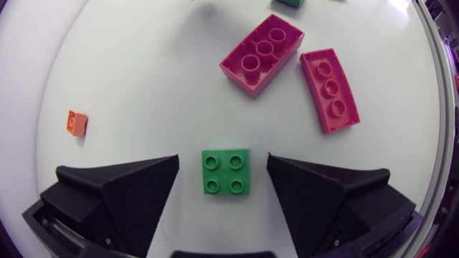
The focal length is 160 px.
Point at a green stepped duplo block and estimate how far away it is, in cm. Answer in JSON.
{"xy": [225, 162], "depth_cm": 10.2}
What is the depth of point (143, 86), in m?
0.151
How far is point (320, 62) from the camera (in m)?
0.103
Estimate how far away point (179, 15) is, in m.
0.157
